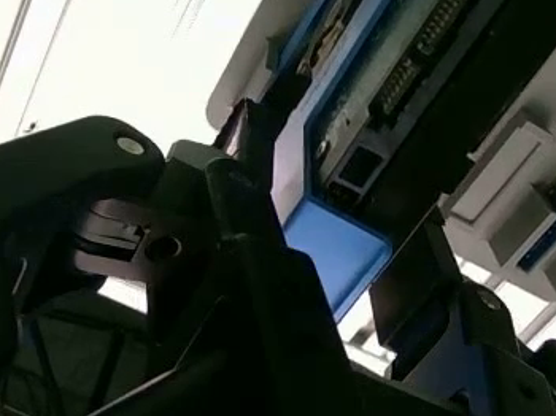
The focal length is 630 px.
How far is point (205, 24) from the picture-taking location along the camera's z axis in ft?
0.874

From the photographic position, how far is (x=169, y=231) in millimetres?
105

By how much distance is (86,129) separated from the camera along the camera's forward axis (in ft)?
0.341

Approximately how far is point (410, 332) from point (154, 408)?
0.067m

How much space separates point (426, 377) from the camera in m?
0.111

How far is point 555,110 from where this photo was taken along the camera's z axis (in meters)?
0.271

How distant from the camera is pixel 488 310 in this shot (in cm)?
11.7

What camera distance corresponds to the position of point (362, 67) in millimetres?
137

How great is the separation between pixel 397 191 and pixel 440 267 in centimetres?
1.7

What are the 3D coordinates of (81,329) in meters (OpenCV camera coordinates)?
(-0.419, 0.260, 1.350)

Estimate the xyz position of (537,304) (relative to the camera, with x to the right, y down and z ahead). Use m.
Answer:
(0.140, 0.052, 0.336)

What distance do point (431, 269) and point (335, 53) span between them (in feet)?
0.203

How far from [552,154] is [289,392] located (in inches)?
9.80

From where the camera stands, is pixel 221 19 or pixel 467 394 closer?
pixel 467 394

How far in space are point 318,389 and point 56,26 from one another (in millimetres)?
240

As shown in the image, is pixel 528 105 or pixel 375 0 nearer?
pixel 375 0

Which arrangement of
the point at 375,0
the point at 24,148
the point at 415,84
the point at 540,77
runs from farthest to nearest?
the point at 540,77
the point at 375,0
the point at 415,84
the point at 24,148

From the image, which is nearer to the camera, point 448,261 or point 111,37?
point 448,261

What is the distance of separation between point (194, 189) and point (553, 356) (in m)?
0.072

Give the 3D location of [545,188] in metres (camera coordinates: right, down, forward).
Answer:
(0.124, -0.009, 0.289)

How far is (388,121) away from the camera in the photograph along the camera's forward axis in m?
0.119

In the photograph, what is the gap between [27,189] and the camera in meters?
0.085

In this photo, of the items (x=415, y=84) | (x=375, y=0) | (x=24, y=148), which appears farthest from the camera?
(x=375, y=0)
